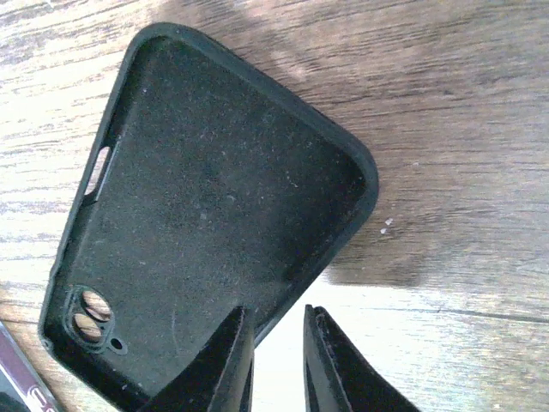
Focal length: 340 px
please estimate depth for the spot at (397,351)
approximately 11 centimetres
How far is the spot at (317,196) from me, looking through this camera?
approximately 9 centimetres
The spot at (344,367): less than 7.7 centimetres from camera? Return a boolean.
true
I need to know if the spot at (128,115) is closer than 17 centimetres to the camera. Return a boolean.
true
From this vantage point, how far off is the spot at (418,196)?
approximately 9 centimetres
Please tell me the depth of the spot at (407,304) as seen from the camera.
approximately 10 centimetres
